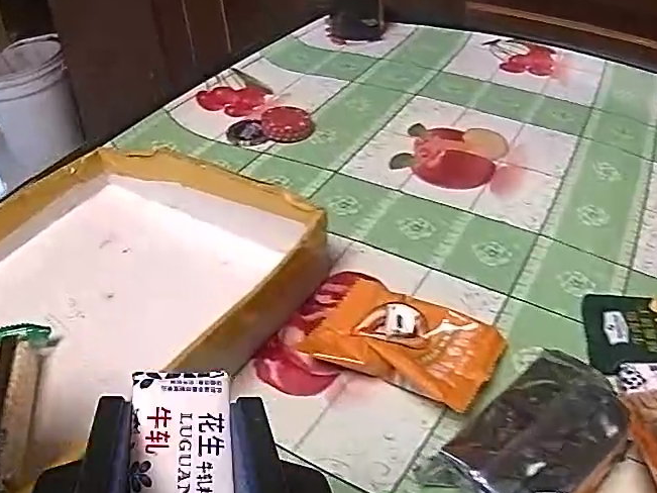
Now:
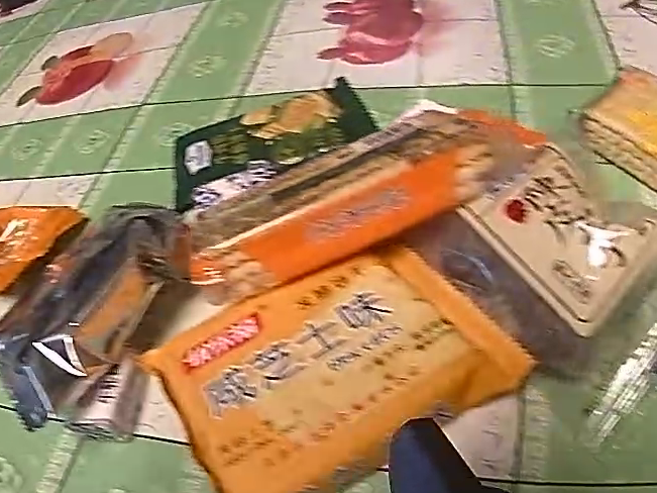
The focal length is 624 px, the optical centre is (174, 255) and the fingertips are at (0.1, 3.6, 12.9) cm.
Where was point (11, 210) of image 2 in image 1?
[432, 306]
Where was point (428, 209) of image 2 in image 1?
out of view
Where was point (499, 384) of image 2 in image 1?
out of view
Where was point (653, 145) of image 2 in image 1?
out of view
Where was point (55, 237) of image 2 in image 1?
[492, 361]
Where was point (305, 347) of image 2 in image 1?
out of view
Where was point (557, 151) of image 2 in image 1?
out of view
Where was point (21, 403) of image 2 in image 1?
out of view
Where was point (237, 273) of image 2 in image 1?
out of view
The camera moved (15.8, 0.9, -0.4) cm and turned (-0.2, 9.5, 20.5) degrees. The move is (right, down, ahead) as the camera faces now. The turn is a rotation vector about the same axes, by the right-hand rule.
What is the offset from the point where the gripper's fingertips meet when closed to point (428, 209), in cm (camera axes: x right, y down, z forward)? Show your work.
Match in image 1: out of view, so can't triangulate
Depth by eye ≈ 18.1 cm
Right of the camera ≈ 7.8 cm
Down from the camera ≈ -1.4 cm
Offset = (right, down, depth) - fingertips = (7.8, -1.4, 18.1) - (0.1, 3.6, 12.9) = (7.7, -5.0, 5.2) cm
Between the fingers? no
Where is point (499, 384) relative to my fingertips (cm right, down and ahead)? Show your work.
Match in image 1: out of view, so can't triangulate
Depth by eye ≈ 15.5 cm
Right of the camera ≈ 9.1 cm
Down from the camera ≈ 3.6 cm
Offset = (right, down, depth) - fingertips = (9.1, 3.6, 15.5) - (0.1, 3.6, 12.9) = (9.0, 0.0, 2.6) cm
Between the fingers? no
